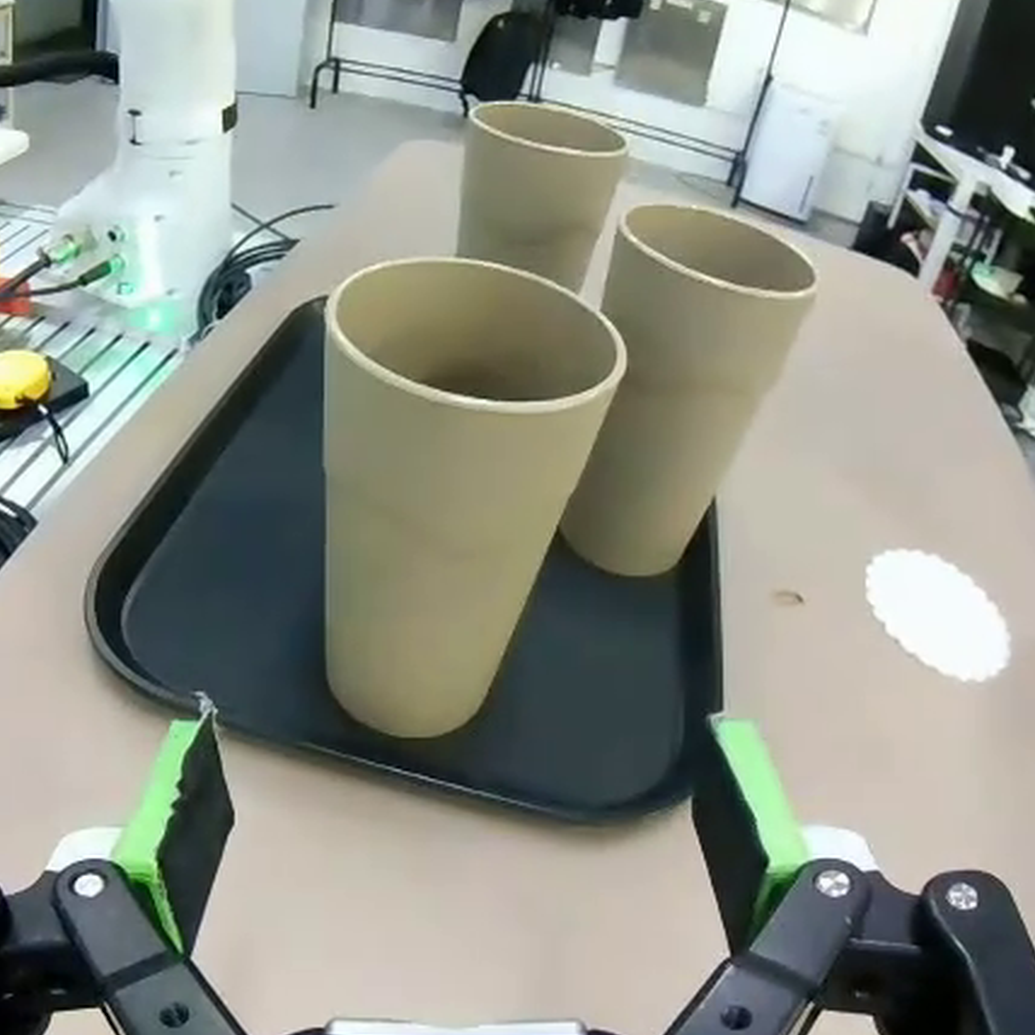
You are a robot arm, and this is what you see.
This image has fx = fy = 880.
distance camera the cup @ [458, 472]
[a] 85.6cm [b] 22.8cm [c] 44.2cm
b
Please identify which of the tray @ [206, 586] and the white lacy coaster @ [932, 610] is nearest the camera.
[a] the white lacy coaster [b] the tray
b
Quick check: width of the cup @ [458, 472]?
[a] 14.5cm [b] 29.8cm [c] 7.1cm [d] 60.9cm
c
